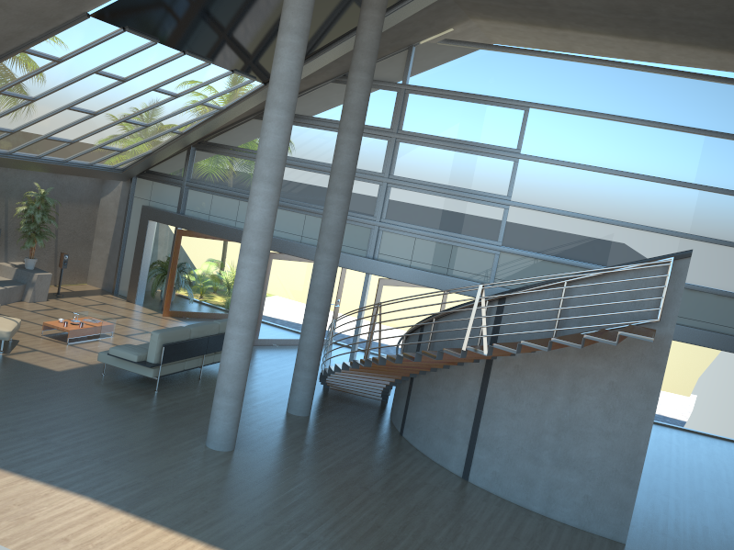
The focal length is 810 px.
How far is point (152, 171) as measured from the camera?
18990 millimetres

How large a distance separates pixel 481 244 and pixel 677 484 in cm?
540

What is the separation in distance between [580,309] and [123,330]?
9513mm

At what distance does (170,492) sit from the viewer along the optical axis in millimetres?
8874

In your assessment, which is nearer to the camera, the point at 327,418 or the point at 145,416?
the point at 145,416

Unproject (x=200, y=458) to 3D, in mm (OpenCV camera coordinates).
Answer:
(-2046, 2258, 10031)

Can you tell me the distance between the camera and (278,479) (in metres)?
9.84

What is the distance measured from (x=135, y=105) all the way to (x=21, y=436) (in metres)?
7.17

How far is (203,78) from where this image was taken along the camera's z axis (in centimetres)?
1439

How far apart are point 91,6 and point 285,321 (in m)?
8.25

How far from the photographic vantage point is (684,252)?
9.55 metres

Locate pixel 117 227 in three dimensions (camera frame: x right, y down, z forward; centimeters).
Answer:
(-604, -116, 1960)

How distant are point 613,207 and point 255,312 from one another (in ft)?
25.3

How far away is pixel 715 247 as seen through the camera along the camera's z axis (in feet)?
48.2

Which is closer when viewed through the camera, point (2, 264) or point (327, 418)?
point (327, 418)

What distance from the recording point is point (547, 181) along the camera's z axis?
49.9 ft

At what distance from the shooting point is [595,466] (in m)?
10.1

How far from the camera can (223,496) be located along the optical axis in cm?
906

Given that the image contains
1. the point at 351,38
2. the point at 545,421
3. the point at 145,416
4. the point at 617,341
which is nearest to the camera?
the point at 617,341

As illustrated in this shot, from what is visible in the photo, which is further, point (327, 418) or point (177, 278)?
point (177, 278)

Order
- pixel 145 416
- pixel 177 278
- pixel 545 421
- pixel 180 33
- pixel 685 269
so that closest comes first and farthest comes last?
1. pixel 685 269
2. pixel 545 421
3. pixel 145 416
4. pixel 180 33
5. pixel 177 278

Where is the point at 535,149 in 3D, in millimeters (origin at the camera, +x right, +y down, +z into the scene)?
(3142, -2354, 15236)

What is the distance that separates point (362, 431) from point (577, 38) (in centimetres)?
841
